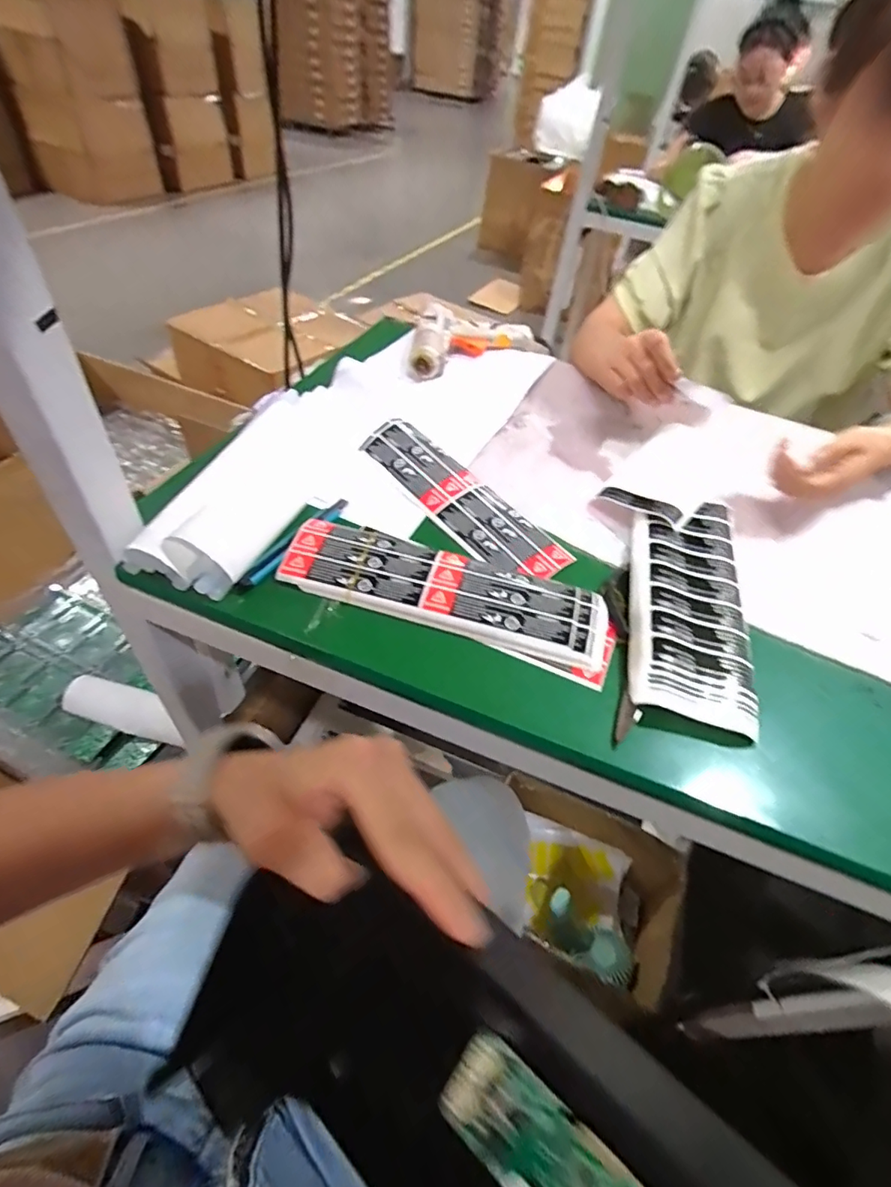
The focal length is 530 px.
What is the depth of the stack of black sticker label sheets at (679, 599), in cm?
45.8
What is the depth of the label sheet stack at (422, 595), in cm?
44.4
